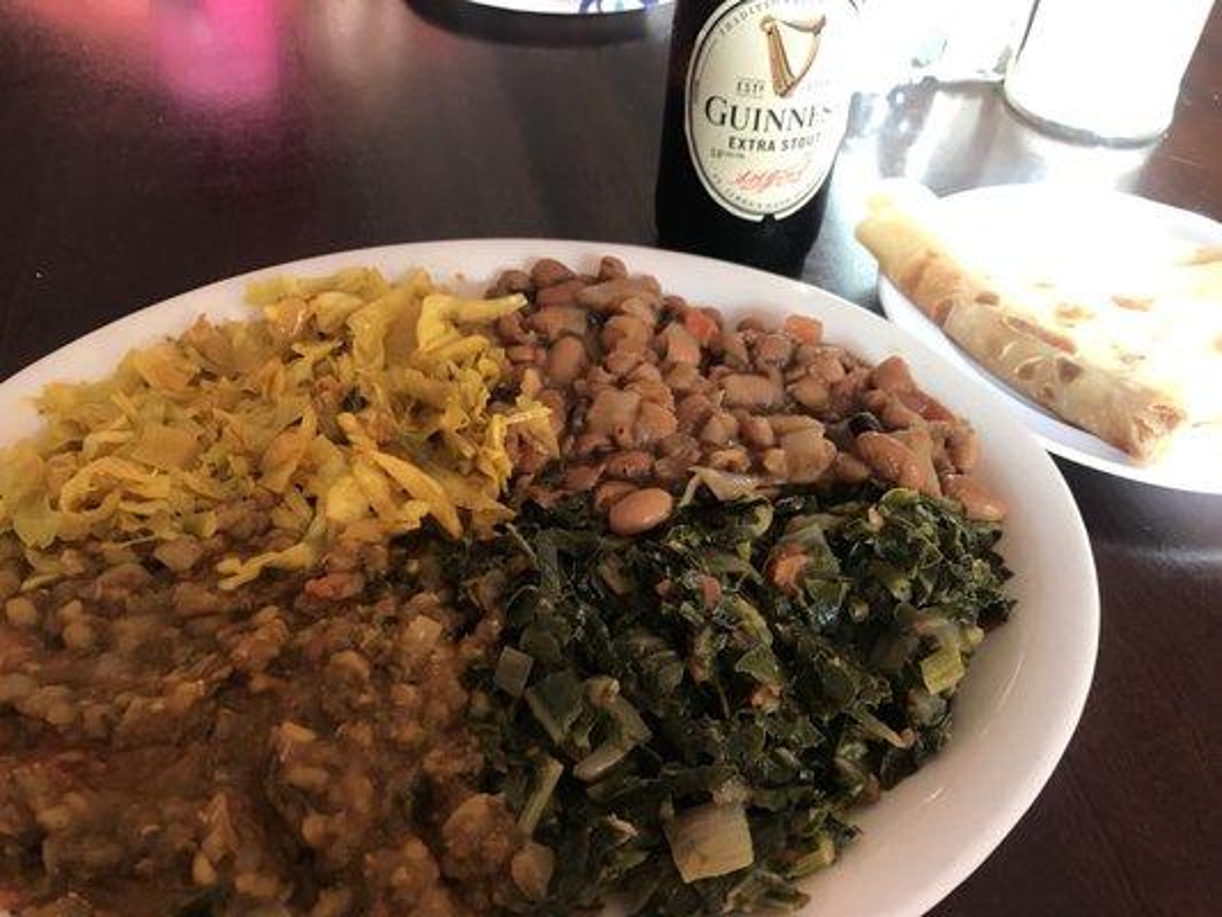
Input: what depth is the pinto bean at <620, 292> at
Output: about 45.9 centimetres
